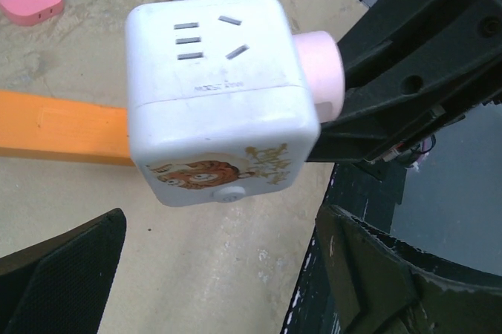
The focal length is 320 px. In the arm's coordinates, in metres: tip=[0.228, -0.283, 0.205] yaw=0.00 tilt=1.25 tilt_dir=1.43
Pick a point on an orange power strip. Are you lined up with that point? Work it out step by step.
Orange power strip: pixel (31, 126)
Going straight down, the gripper lands at: (226, 210)
Offset right in the image ≈ -0.118 m
Offset up in the image ≈ 0.091 m
Image right, in the arm's axes = (cos(yaw), sin(yaw)) = (cos(0.00), sin(0.00)) = (1.000, 0.000)
Image up, in the arm's axes = (-sin(yaw), cos(yaw)) = (0.000, 1.000)
Move = offset right × image right + offset up × image up = -0.118 × (1.000, 0.000) + 0.091 × (0.000, 1.000) = (-0.118, 0.091) m
Goal = tip + move = (0.228, -0.283) + (-0.118, 0.091) = (0.110, -0.192) m
Length of the move = √((-0.118)² + 0.091²) = 0.149 m
Lined up (within 0.02 m)? 0.149 ≥ 0.02, so no
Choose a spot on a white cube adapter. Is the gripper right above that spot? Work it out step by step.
White cube adapter: pixel (223, 120)
Going straight down, the gripper lands at: (226, 210)
Offset right in the image ≈ -0.026 m
Offset up in the image ≈ 0.010 m
Image right, in the arm's axes = (cos(yaw), sin(yaw)) = (cos(0.00), sin(0.00)) = (1.000, 0.000)
Image up, in the arm's axes = (-sin(yaw), cos(yaw)) = (0.000, 1.000)
Move = offset right × image right + offset up × image up = -0.026 × (1.000, 0.000) + 0.010 × (0.000, 1.000) = (-0.026, 0.010) m
Goal = tip + move = (0.228, -0.283) + (-0.026, 0.010) = (0.202, -0.273) m
Length of the move = √((-0.026)² + 0.010²) = 0.028 m
Lined up (within 0.02 m)? 0.028 ≥ 0.02, so no
